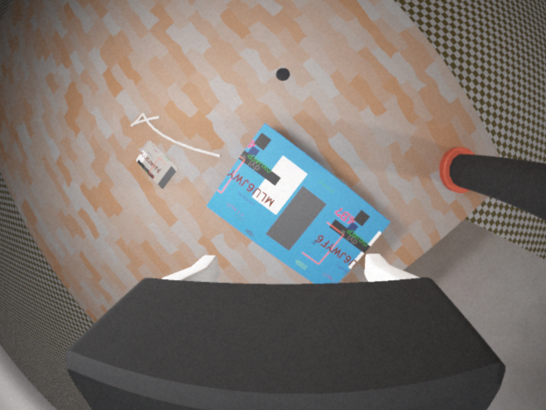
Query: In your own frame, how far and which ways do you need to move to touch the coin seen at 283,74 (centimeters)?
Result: left: 3.1 centimeters, then up: 20.4 centimeters, then forward: 32.7 centimeters
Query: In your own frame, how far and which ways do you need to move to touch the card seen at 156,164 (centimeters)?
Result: left: 27.9 centimeters, then up: 5.0 centimeters, then forward: 32.3 centimeters
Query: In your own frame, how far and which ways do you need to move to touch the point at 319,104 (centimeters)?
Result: right: 3.2 centimeters, then up: 14.8 centimeters, then forward: 33.0 centimeters
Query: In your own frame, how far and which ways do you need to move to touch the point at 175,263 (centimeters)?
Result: left: 26.2 centimeters, then down: 15.5 centimeters, then forward: 32.2 centimeters
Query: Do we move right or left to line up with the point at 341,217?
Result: right
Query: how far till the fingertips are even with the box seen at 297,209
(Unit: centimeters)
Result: about 26.9 centimeters
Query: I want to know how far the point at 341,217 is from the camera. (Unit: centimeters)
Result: about 43.1 centimeters
